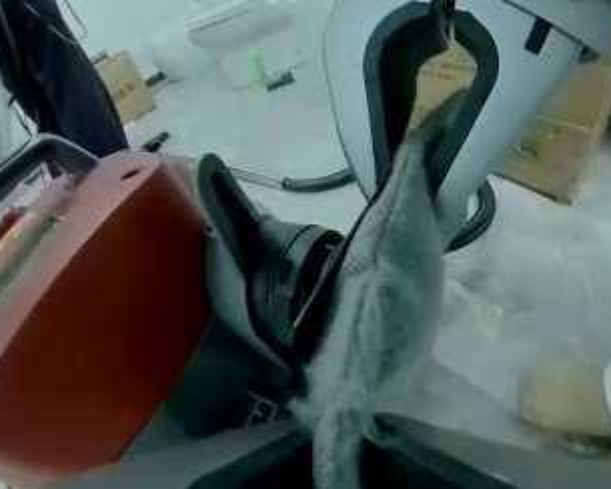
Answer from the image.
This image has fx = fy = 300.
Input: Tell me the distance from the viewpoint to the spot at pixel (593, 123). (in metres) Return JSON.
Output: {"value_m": 0.384}
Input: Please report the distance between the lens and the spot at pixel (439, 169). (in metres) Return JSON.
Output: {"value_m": 0.120}
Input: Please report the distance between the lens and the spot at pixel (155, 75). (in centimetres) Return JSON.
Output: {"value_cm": 264.4}
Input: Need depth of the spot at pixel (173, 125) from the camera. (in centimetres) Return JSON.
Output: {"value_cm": 156.3}
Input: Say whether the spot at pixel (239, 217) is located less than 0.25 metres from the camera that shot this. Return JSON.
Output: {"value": true}
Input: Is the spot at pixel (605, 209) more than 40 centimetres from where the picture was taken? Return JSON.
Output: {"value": true}
